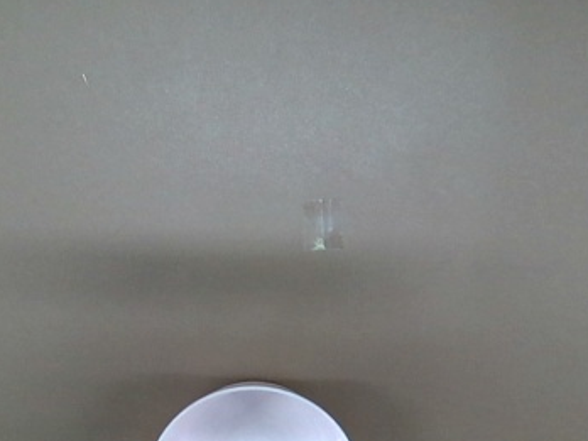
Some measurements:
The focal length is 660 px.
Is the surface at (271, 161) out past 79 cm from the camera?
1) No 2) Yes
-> 1)
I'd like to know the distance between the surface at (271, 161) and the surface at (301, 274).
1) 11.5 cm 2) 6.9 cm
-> 2)
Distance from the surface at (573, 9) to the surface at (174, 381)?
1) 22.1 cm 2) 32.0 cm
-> 2)
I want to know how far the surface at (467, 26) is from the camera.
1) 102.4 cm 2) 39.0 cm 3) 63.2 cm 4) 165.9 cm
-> 2)
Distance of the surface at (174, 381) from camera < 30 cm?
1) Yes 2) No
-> 2)
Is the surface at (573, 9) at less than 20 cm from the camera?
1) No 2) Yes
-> 1)
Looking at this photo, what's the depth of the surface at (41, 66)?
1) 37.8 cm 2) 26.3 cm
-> 1)
